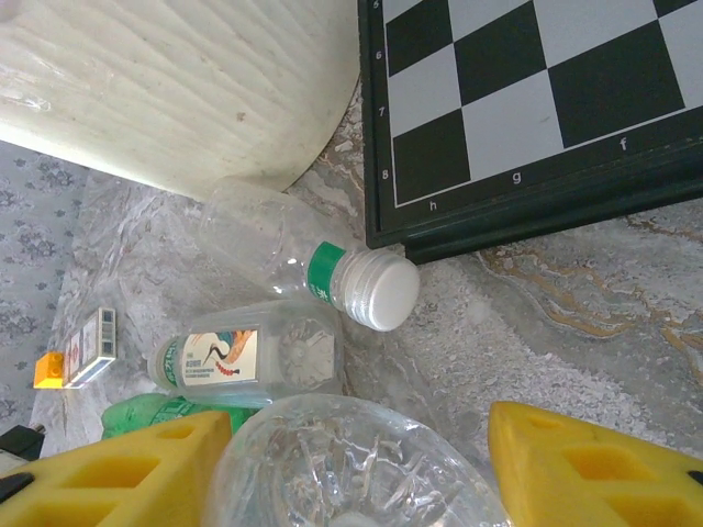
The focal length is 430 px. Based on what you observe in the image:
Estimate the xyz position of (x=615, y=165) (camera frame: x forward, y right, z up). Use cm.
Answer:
(15.7, 9.7, 3.6)

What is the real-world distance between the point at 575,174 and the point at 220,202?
0.697 feet

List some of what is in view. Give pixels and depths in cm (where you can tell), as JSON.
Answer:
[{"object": "labelled clear bottle", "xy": [248, 357]}, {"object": "clear ribbed bottle", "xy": [352, 467]}, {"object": "white-capped bottle", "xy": [328, 264], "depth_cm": 22.5}, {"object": "green bottle", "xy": [165, 413]}]

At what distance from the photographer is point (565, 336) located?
0.191 metres

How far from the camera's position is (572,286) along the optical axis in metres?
0.194

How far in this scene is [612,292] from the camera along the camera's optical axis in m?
0.184

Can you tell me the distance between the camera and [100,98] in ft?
0.725

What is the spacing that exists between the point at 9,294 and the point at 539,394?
0.705 metres

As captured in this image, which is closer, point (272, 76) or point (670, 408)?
point (670, 408)

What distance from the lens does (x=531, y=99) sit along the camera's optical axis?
184 millimetres

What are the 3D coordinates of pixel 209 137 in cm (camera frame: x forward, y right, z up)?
(26.8, -9.0, 7.9)

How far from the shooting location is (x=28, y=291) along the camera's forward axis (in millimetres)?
619

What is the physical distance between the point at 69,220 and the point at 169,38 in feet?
1.901

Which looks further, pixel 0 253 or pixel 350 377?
pixel 0 253

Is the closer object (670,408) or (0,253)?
(670,408)

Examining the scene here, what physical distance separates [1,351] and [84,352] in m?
0.233

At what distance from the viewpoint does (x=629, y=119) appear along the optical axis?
15.7 cm

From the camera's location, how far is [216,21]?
22.5 centimetres
